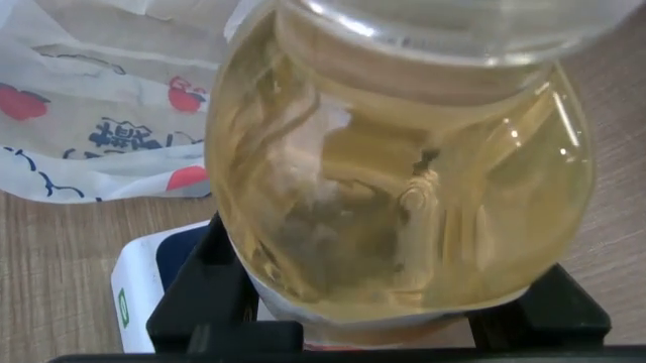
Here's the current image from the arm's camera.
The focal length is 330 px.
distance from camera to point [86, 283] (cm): 18.0
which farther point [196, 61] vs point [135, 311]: point [196, 61]
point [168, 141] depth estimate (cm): 25.1
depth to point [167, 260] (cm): 15.3
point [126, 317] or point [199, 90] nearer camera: point [126, 317]
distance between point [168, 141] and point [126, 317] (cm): 13.9
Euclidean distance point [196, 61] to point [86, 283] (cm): 21.6
